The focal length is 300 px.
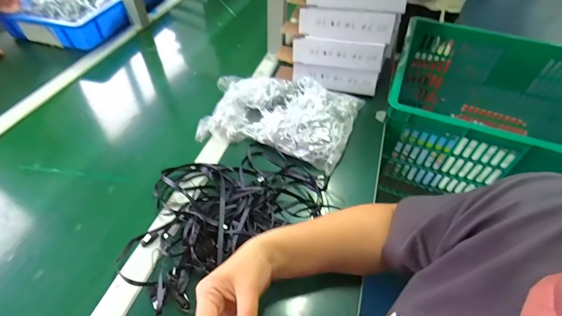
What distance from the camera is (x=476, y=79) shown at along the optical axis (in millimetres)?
931

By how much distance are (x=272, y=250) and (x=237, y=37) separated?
0.884 metres

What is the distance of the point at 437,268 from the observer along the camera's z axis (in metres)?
0.255

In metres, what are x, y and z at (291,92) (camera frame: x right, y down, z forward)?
(0.025, -0.145, 0.665)

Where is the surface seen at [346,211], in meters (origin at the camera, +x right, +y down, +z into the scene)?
(0.090, 0.074, 0.411)

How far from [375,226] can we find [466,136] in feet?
1.136

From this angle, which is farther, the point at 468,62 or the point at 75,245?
the point at 468,62

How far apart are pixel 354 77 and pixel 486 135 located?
0.290 meters

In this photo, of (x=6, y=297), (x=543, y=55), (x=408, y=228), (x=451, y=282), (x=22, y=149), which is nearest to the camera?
(x=451, y=282)

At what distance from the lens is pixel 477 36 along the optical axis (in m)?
0.840

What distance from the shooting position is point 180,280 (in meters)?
0.420

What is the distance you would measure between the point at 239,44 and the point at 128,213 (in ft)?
2.452

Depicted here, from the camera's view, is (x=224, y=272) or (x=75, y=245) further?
(x=75, y=245)

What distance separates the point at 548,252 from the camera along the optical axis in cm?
19.1

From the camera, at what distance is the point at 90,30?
2.576 ft

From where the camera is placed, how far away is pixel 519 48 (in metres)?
0.797

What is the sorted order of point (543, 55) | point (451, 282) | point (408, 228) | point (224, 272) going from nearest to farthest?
point (451, 282) < point (224, 272) < point (408, 228) < point (543, 55)

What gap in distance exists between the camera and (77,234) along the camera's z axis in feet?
1.555

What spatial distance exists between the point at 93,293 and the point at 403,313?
0.426 meters

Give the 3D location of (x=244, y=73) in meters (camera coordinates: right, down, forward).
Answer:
(-0.144, -0.330, 1.155)

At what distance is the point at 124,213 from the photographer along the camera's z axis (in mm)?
527

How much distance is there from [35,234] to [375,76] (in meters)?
0.700
